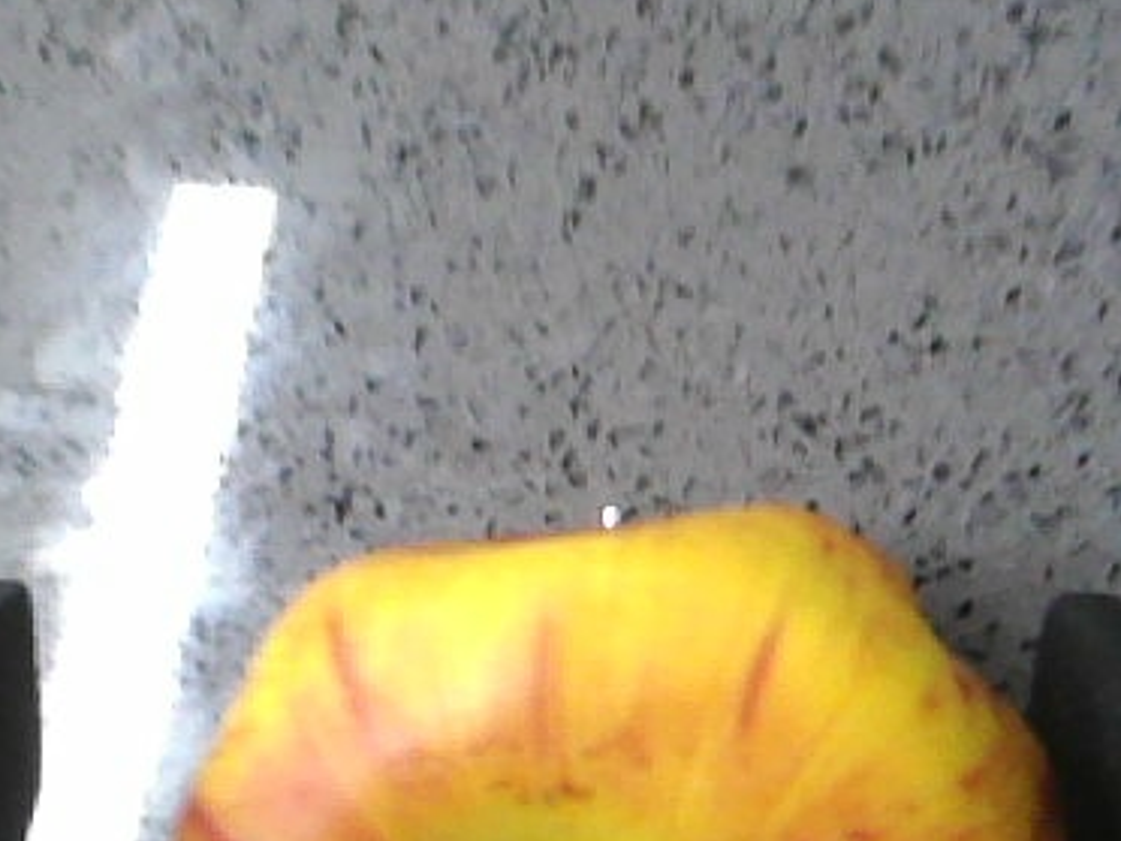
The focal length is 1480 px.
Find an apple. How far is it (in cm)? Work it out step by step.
Pixel: (652, 809)
Endpoints: (191, 800), (1053, 800)
Size in the image = 1053 - 191 = 862 px
Physical size ≈ 5.7 cm
Distance from the camera = focal length * physical size / size in the image = 1480 * 5.7 / 862 = 9.8 cm
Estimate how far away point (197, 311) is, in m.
0.180
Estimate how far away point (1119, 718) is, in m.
0.098
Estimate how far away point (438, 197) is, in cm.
17.8
